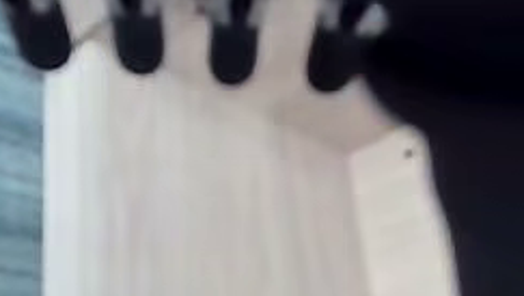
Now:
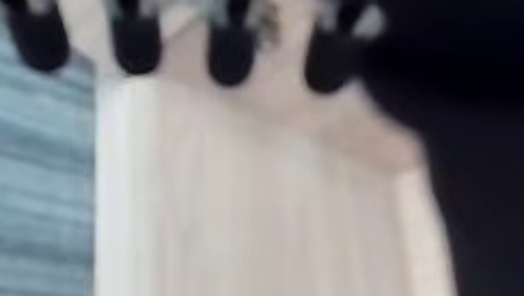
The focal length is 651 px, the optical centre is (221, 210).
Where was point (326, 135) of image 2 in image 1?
[279, 110]
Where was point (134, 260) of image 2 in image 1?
[82, 231]
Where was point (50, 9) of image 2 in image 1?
on the gripper
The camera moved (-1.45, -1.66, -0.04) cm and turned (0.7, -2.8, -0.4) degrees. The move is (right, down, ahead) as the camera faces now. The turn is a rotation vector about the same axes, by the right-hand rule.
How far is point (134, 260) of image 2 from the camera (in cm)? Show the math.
Same point in image 1: (82, 231)
Lens distortion: small
Corrected for the turn = (82, 231) rotated by (-0.7, 2.8, 0.4) degrees = (115, 238)
Disparity in y = 238 - 260 = -22 px
Pixels from centre = 238 - 210 = 28 px
Depth = (focal length * move down - pixels from centre * move ahead) / disparity = (651 * (-1.66) - 28 * (-0.04)) / (-22) = (-1080.66 - (-1.12)) / (-22) = -1079.54 / (-22) = 49.1 cm
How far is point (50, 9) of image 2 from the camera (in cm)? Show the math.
Same point in image 1: it moves with the camera, so can't triangulate
Estimated depth: about 12.8 cm
